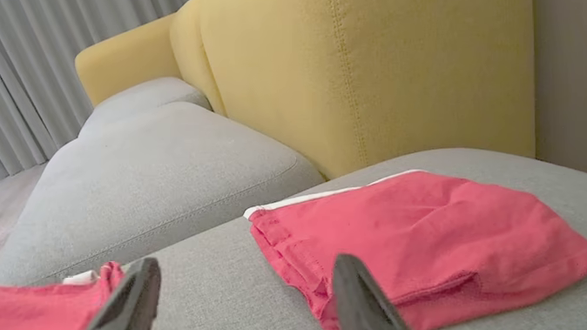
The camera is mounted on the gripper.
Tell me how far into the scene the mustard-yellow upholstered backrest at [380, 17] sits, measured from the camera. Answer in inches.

22.6 inches

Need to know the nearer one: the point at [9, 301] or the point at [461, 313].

the point at [461, 313]

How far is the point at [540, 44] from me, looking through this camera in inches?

26.6 inches

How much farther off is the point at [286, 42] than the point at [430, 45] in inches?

4.3 inches

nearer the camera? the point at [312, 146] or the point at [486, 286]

the point at [486, 286]

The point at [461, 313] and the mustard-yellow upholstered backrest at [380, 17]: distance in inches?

16.7 inches

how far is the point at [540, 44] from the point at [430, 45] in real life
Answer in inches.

7.5 inches

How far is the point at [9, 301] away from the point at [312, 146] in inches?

20.4 inches

